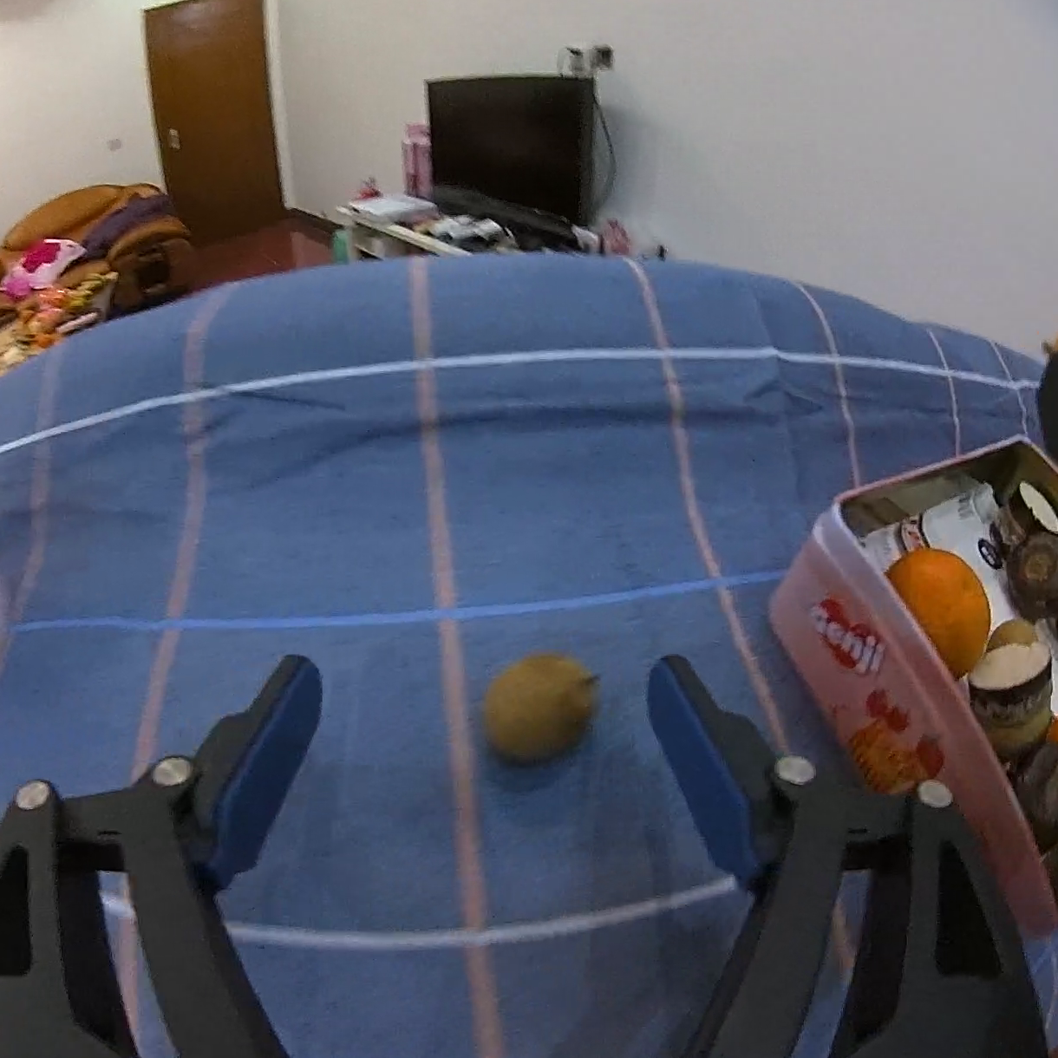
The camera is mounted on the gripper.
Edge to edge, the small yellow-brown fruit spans 1.1 inches.
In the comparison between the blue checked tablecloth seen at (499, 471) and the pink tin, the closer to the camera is the pink tin.
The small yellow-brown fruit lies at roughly 4.7 inches from the camera.
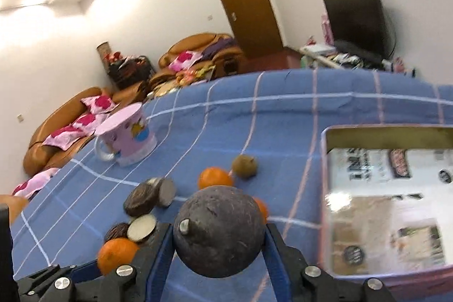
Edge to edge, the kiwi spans 1.2 inches.
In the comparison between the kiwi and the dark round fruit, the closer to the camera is the dark round fruit.
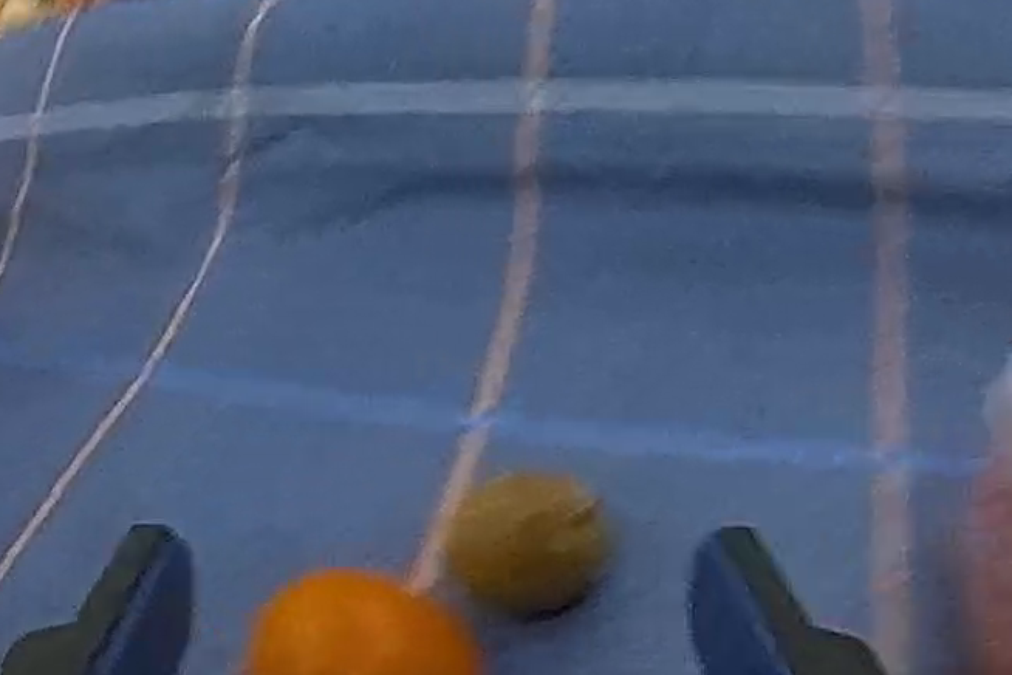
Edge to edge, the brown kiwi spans 1.1 inches.
